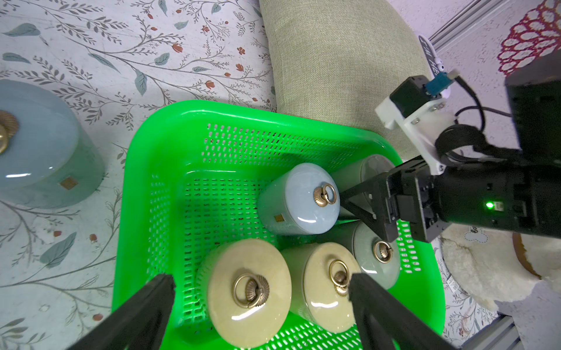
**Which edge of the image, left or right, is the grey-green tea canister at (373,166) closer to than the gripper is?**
right

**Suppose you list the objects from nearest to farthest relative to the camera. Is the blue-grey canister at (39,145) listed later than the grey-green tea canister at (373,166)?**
no

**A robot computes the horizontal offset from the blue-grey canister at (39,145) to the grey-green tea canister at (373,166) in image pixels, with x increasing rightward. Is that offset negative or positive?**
positive

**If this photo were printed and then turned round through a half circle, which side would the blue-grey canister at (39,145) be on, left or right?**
right

